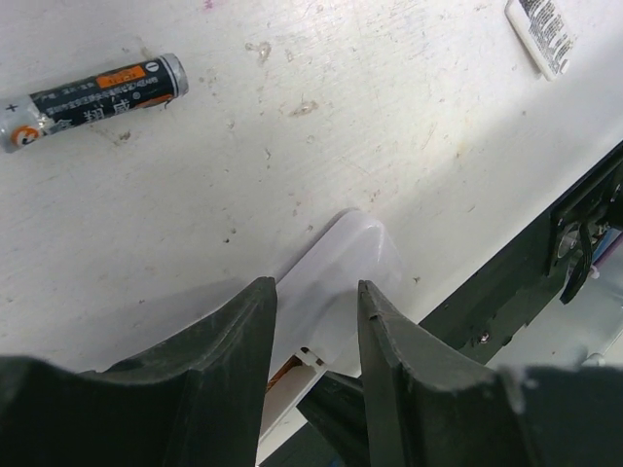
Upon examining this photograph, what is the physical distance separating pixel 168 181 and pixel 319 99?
56 mm

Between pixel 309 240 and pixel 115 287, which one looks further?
pixel 309 240

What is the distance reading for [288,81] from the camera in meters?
0.131

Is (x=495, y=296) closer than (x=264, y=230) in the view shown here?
No

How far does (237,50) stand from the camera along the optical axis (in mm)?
118

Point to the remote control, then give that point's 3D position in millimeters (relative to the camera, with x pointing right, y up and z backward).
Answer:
[348, 263], at (15, -12, -171)

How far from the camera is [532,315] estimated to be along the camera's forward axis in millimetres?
378

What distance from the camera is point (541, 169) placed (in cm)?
26.4

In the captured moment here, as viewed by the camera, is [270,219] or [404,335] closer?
[404,335]

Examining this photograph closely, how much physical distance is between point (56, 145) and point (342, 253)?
0.102 metres

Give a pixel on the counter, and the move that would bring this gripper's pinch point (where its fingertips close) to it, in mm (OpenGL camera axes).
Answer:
(212, 175), offset (-32, 36, 20)

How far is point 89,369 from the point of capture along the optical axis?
0.432 feet

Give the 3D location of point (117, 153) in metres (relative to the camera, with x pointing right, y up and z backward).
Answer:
(-0.050, 0.021, -0.110)

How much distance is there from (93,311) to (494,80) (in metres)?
0.189

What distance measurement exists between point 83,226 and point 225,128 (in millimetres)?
47

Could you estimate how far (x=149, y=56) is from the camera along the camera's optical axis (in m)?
0.106

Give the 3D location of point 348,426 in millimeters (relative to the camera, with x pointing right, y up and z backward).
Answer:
(15, -77, -166)

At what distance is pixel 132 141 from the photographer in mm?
112

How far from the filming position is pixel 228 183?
0.134m
